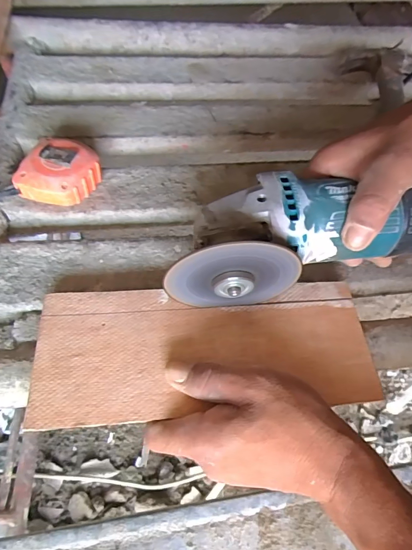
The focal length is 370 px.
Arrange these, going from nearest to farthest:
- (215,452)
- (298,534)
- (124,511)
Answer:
(215,452) → (298,534) → (124,511)

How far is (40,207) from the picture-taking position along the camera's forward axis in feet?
1.15

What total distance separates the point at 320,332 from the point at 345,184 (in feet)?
0.38

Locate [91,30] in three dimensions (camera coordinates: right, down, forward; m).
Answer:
(-0.159, -0.340, 0.508)

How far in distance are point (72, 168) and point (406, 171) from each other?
0.28m

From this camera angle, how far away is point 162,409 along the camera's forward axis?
0.25 m

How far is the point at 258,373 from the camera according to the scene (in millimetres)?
239

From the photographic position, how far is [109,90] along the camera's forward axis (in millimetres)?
471

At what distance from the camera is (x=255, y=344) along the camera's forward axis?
0.28 m

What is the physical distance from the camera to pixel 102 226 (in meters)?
0.36

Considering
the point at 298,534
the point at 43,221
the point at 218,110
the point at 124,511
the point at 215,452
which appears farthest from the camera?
the point at 124,511

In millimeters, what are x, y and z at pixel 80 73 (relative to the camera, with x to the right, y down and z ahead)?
(-162, -260, 473)

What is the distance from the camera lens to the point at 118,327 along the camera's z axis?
0.931 feet

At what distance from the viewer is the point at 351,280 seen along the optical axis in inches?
13.44

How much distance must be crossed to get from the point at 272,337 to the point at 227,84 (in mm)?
360

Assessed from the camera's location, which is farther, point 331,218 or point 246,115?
point 246,115

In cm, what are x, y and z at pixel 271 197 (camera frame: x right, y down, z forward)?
(4.6, -5.4, 25.5)

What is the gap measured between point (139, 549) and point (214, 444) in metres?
0.13

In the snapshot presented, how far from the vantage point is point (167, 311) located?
11.58 inches

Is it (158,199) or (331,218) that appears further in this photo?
(158,199)

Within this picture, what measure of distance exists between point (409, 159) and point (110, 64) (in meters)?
0.42

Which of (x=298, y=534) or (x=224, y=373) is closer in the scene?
(x=224, y=373)

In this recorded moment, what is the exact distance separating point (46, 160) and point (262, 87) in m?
0.31
